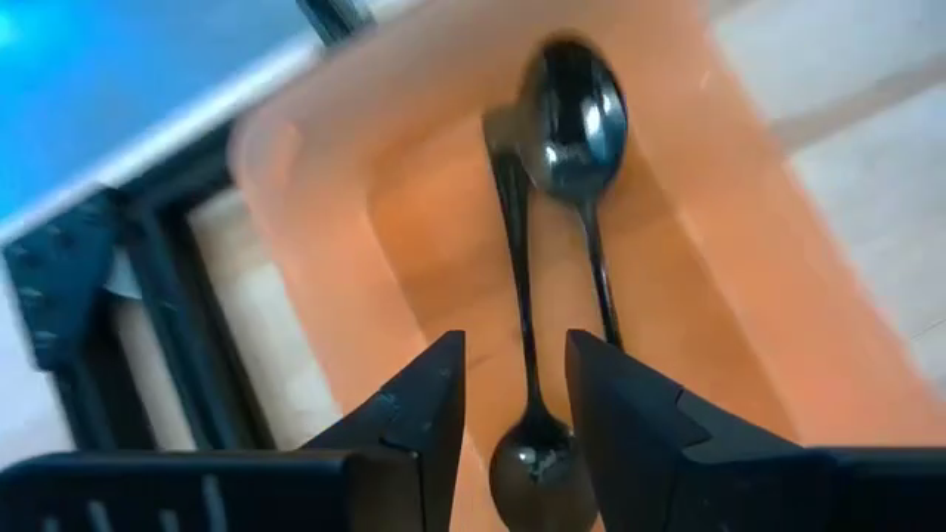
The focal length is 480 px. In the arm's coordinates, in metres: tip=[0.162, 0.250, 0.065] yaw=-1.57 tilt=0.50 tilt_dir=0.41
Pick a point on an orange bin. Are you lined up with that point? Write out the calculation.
Orange bin: pixel (710, 296)
Going straight down, the gripper lands at: (545, 340)
Gap right in the picture ≈ 0.060 m
Gap up in the picture ≈ 0.016 m
Picture right, in the arm's axes = (cos(yaw), sin(yaw)) = (cos(-1.57), sin(-1.57)) = (0.001, -1.000)
Picture up, in the arm's axes = (-sin(yaw), cos(yaw)) = (1.000, 0.001)
Move = gap right × picture right + gap up × picture up = 0.060 × (0.001, -1.000) + 0.016 × (1.000, 0.001) = (0.016, -0.060) m
New position = tip + move = (0.162, 0.250) + (0.016, -0.060) = (0.178, 0.190) m
Distance to move = √(0.016² + (-0.060)²) = 0.062 m
Lined up (within 0.02 m)? 0.062 ≥ 0.02, so no
